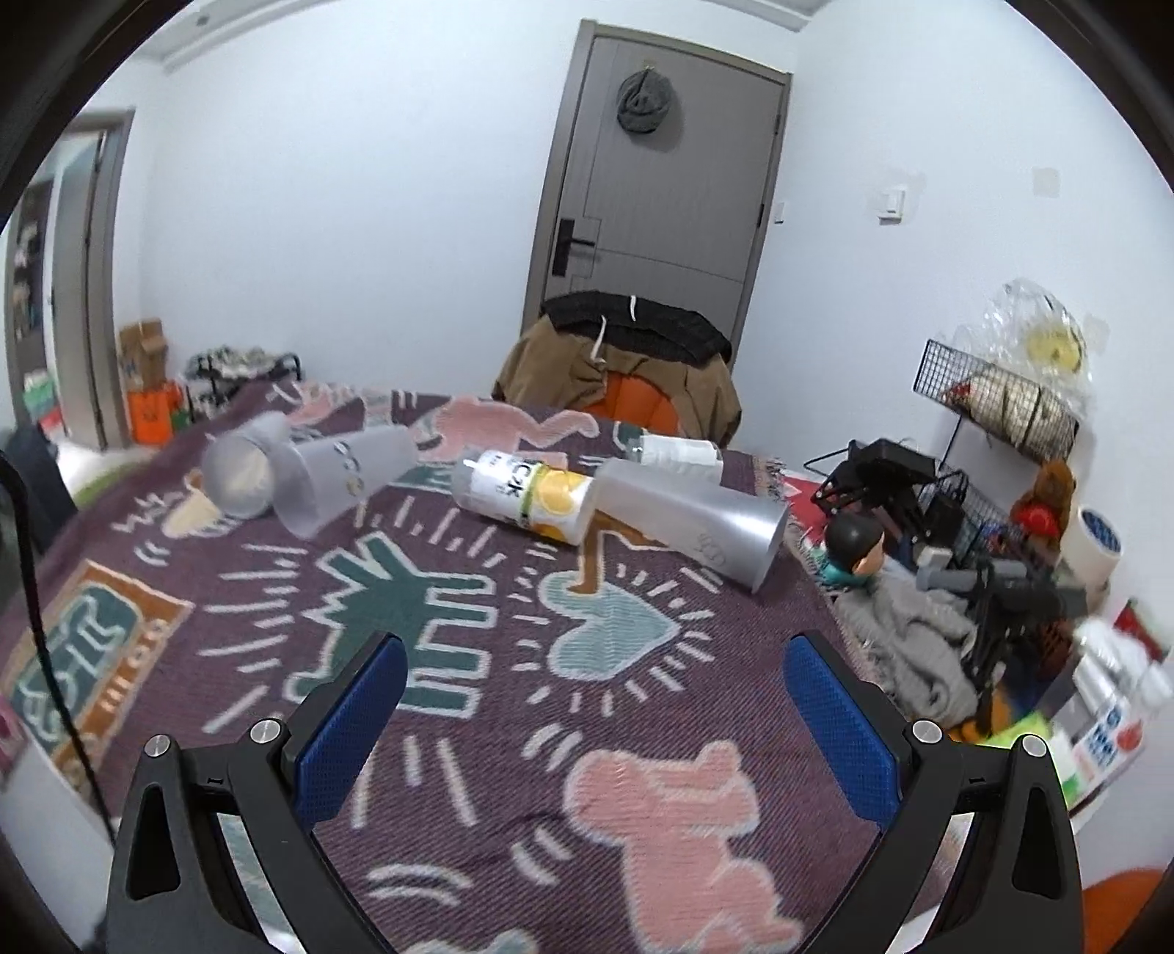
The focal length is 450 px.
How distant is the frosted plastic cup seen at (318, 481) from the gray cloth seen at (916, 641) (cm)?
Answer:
Roughly 52 cm in a straight line.
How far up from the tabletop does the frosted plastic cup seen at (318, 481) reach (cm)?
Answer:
It's 8 cm tall.
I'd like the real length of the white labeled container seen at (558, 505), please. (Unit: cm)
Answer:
Looks like 14 cm.
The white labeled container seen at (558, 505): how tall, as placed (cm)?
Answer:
Its top is 6 cm up.
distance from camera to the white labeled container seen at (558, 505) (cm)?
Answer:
38 cm from the camera.
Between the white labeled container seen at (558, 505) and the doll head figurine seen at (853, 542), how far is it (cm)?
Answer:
Approximately 28 cm.
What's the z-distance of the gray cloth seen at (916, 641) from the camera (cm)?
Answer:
Somewhere near 30 cm.
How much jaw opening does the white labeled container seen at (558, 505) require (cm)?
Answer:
6 cm, roughly.
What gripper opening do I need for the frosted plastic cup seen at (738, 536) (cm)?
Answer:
About 7 cm, judging by the image.
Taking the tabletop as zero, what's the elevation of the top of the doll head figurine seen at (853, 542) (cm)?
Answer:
It reaches 7 cm.
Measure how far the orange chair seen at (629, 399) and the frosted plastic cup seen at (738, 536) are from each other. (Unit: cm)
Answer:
Roughly 82 cm.
